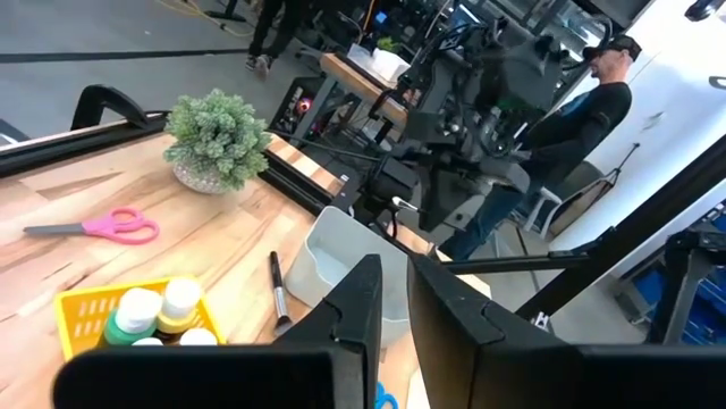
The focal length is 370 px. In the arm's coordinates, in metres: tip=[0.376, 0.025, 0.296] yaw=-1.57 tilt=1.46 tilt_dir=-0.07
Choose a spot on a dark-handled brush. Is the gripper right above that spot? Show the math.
Dark-handled brush: at (280, 308)
Going straight down, the gripper lands: below the picture
Offset right in the picture ≈ 0.039 m
Offset up in the picture ≈ 0.265 m
Picture right, in the arm's axes = (cos(yaw), sin(yaw)) = (cos(-1.57), sin(-1.57)) = (0.001, -1.000)
Picture up, in the arm's axes = (-sin(yaw), cos(yaw)) = (1.000, 0.001)
Move = offset right × picture right + offset up × picture up = 0.039 × (0.001, -1.000) + 0.265 × (1.000, 0.001) = (0.265, -0.039) m
New position = tip + move = (0.376, 0.025) + (0.265, -0.039) = (0.641, -0.014) m
Distance to move = √(0.265² + (-0.039)²) = 0.268 m
Lined up (within 0.02 m)? 0.268 ≥ 0.02, so no
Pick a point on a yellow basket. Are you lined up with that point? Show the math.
Yellow basket: at (84, 306)
Going straight down, the gripper lands: below the picture
Offset right in the picture ≈ -0.130 m
Offset up in the picture ≈ 0.140 m
Picture right, in the arm's axes = (cos(yaw), sin(yaw)) = (cos(-1.57), sin(-1.57)) = (0.001, -1.000)
Picture up, in the arm's axes = (-sin(yaw), cos(yaw)) = (1.000, 0.001)
Move = offset right × picture right + offset up × picture up = -0.130 × (0.001, -1.000) + 0.140 × (1.000, 0.001) = (0.140, 0.130) m
New position = tip + move = (0.376, 0.025) + (0.140, 0.130) = (0.516, 0.155) m
Distance to move = √(0.140² + 0.130²) = 0.191 m
Lined up (within 0.02 m)? 0.191 ≥ 0.02, so no
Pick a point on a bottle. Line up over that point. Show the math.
Bottle: at (183, 293)
Going straight down, the gripper lands: below the picture
Offset right in the picture ≈ -0.064 m
Offset up in the picture ≈ 0.142 m
Picture right, in the arm's axes = (cos(yaw), sin(yaw)) = (cos(-1.57), sin(-1.57)) = (0.001, -1.000)
Picture up, in the arm's axes = (-sin(yaw), cos(yaw)) = (1.000, 0.001)
Move = offset right × picture right + offset up × picture up = -0.064 × (0.001, -1.000) + 0.142 × (1.000, 0.001) = (0.142, 0.064) m
New position = tip + move = (0.376, 0.025) + (0.142, 0.064) = (0.518, 0.089) m
Distance to move = √(0.142² + 0.064²) = 0.156 m
Already lined up (within 0.02 m)? 0.156 ≥ 0.02, so no
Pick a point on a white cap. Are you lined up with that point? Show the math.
White cap: at (140, 305)
Going straight down, the gripper lands: below the picture
Offset right in the picture ≈ -0.086 m
Offset up in the picture ≈ 0.116 m
Picture right, in the arm's axes = (cos(yaw), sin(yaw)) = (cos(-1.57), sin(-1.57)) = (0.001, -1.000)
Picture up, in the arm's axes = (-sin(yaw), cos(yaw)) = (1.000, 0.001)
Move = offset right × picture right + offset up × picture up = -0.086 × (0.001, -1.000) + 0.116 × (1.000, 0.001) = (0.116, 0.086) m
New position = tip + move = (0.376, 0.025) + (0.116, 0.086) = (0.492, 0.111) m
Distance to move = √(0.116² + 0.086²) = 0.144 m
Lined up (within 0.02 m)? 0.144 ≥ 0.02, so no
